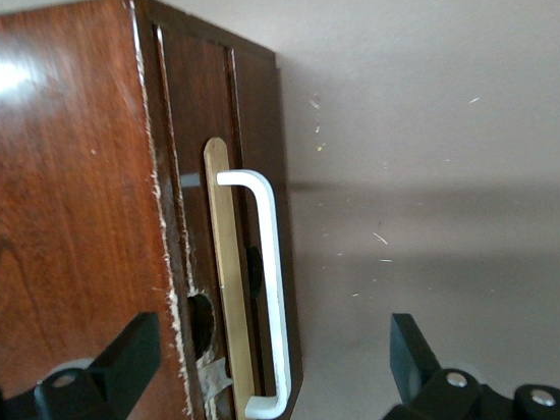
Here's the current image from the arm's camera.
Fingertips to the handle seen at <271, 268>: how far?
7.1 centimeters
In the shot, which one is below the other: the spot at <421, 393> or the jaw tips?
the spot at <421, 393>
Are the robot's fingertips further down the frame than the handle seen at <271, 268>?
yes
